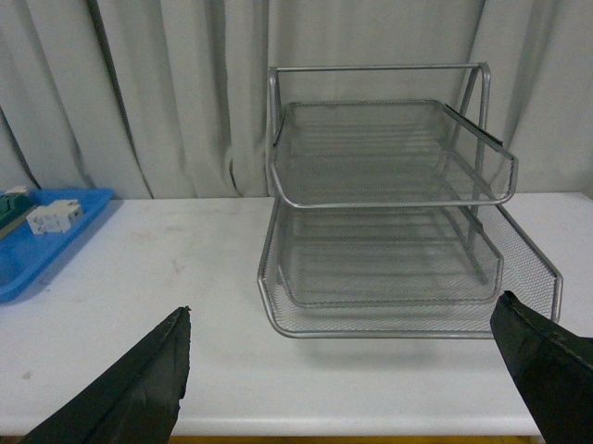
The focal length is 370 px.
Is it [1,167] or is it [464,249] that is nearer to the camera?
[464,249]

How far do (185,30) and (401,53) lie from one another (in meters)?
0.336

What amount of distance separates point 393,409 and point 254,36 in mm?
533

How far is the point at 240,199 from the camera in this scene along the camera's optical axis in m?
0.749

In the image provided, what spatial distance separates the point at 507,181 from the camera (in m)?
0.360

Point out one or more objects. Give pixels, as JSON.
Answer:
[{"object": "rack", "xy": [388, 213]}]

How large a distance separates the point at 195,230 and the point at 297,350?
12.87 inches

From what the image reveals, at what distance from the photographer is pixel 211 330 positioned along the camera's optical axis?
449 mm

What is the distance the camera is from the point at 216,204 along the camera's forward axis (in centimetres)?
73.8

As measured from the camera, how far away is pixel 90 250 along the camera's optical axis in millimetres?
607

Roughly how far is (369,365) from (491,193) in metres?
0.230

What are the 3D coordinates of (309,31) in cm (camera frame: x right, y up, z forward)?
(2.0, 30.2, 56.8)

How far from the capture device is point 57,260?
1.915 feet

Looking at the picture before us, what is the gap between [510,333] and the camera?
8.9 cm

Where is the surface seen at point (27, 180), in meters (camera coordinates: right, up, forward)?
(-0.512, 0.087, 0.694)

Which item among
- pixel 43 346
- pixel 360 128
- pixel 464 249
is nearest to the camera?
pixel 43 346

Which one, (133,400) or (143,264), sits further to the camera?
(143,264)

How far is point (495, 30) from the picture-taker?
0.560 meters
